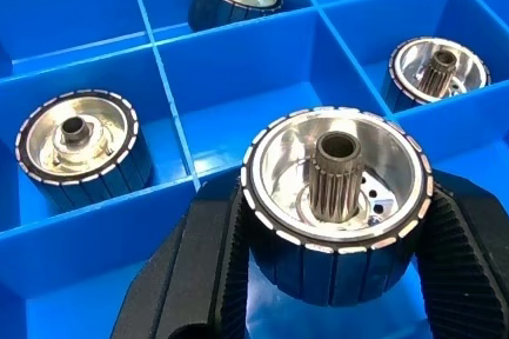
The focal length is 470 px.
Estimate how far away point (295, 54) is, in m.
0.161
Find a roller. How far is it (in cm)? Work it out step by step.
Position in the image: (336, 188)
Opposite edges: (337, 108), (337, 305)
Size in pixels = 305 − 108 = 197 px
Actual size ≈ 3.8 cm
Depth = focal length × actual size / size in pixels = 470 × 3.8 / 197 = 9.1 cm
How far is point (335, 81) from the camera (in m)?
0.153
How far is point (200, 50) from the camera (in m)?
0.145
